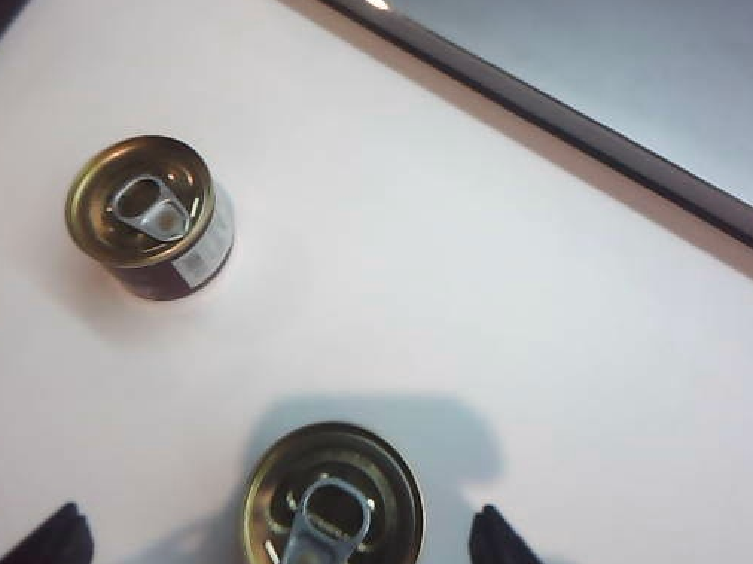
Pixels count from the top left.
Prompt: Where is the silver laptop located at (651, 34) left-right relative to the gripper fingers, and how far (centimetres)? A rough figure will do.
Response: right by 13

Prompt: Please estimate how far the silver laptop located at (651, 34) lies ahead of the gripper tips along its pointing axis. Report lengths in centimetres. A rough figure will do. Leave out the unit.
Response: 23

